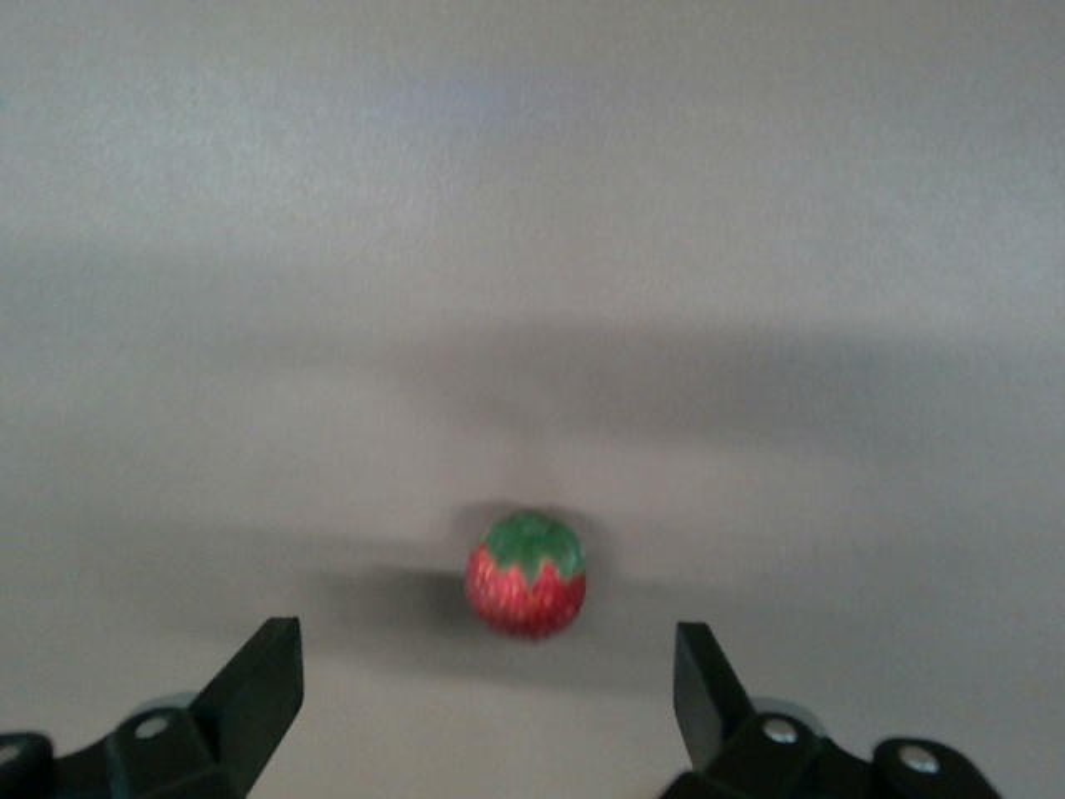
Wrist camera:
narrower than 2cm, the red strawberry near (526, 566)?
No
